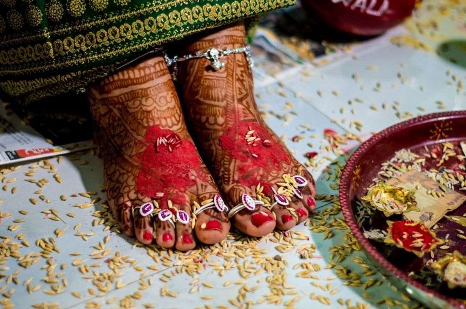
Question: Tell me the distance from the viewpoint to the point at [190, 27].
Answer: 731 mm

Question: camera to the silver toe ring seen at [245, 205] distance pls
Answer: 703 mm

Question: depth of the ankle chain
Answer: 762 mm

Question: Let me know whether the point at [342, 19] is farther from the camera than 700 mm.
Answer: Yes

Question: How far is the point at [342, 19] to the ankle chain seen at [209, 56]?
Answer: 309 mm

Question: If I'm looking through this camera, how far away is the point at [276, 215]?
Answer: 708 mm

